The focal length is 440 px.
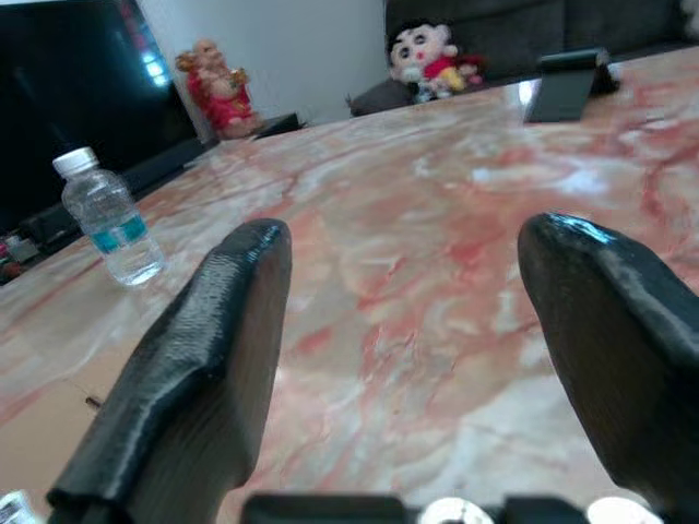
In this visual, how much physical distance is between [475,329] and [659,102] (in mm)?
398

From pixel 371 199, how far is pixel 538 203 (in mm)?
171

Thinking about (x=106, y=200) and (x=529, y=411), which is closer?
(x=529, y=411)

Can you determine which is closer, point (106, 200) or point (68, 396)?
point (68, 396)

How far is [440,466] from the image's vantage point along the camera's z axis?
188 millimetres

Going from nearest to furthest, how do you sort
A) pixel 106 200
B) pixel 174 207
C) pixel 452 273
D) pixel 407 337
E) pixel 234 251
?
pixel 234 251 → pixel 407 337 → pixel 452 273 → pixel 106 200 → pixel 174 207

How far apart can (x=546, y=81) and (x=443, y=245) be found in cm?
32.3

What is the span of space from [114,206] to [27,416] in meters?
0.204

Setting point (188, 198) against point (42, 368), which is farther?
point (188, 198)

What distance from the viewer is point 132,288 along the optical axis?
0.452m

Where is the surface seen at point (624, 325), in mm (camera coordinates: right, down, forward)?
(39, 10, 63)

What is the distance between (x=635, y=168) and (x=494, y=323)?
0.215 m

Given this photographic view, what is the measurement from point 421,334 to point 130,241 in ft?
1.030

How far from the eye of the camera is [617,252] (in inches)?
2.74

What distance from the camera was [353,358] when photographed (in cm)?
26.3

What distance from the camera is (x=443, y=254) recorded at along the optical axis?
0.331 m

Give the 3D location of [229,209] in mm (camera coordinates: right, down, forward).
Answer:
(-153, -60, 583)

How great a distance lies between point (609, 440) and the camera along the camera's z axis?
0.071 metres

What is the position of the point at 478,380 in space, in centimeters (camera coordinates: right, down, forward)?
(6.5, 6.2, 22.2)

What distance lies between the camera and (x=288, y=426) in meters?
0.233

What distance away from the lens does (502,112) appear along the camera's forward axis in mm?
596

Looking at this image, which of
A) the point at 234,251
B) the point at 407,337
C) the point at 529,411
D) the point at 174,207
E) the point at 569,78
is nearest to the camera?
the point at 234,251

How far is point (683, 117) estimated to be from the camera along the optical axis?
42.4cm
